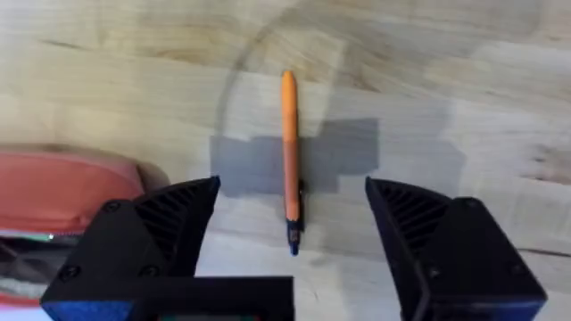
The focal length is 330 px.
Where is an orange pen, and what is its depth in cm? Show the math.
Location: (292, 191)
Endpoints: (287, 70), (295, 255)
Size in pixels = sqrt((295 - 287)^2 + (255 - 70)^2) = 185 px
Real size: about 14.7 cm
Distance = focal length * real size / size in pixels = 330 * 14.7 / 185 = 26.2 cm
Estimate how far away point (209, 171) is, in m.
0.262
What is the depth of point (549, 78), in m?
0.222
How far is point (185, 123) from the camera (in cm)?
25.2
